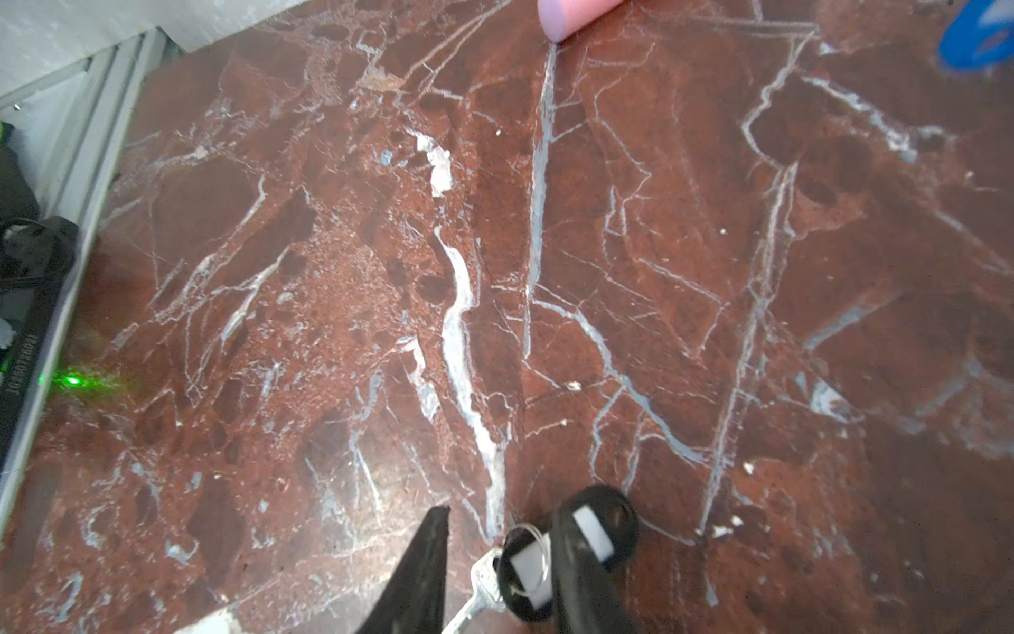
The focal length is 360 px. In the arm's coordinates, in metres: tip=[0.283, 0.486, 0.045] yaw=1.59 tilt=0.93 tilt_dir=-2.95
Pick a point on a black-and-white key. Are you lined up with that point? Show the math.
Black-and-white key: at (523, 565)
Spot straight below the gripper: (510, 518)
Error right in the picture: about 0.006 m
Error up in the picture: about -0.012 m
Picture right, in the arm's axes = (cos(yaw), sin(yaw)) = (cos(1.59), sin(1.59)) = (-0.019, 1.000)
Picture up, in the arm's axes = (-sin(yaw), cos(yaw)) = (-1.000, -0.019)
Move = error right * picture right + error up * picture up = 0.006 * (-0.019, 1.000) + (-0.012) * (-1.000, -0.019) = (0.012, 0.006) m
Goal = tip + move = (0.283, 0.486) + (0.012, 0.006) = (0.295, 0.492) m
Distance to move = sqrt(0.012^2 + 0.006^2) = 0.013 m
Lined up (within 0.02 m)? 0.013 < 0.02, so yes
